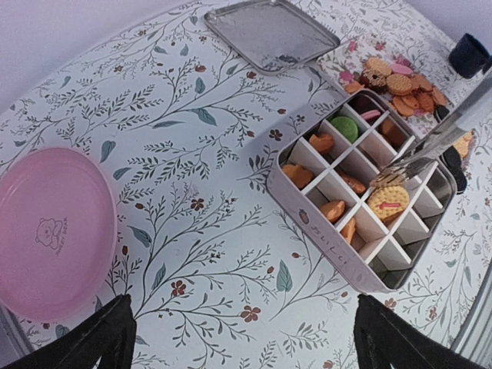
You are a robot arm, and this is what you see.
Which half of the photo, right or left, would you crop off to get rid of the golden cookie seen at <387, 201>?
right
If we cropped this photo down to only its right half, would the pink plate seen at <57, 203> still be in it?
no
